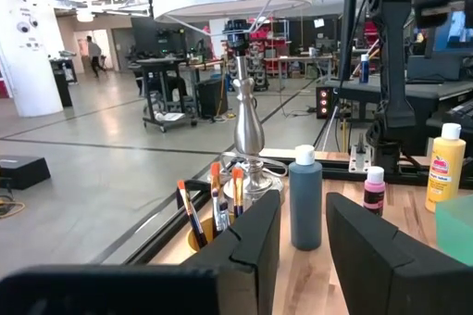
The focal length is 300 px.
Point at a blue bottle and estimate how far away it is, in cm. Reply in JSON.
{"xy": [304, 168], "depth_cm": 42.8}
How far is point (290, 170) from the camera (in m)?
0.44
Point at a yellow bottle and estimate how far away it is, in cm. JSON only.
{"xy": [446, 160], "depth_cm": 50.7}
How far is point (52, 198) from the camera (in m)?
2.47
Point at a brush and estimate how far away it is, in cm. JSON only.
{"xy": [195, 223], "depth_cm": 35.1}
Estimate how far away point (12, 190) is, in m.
2.66
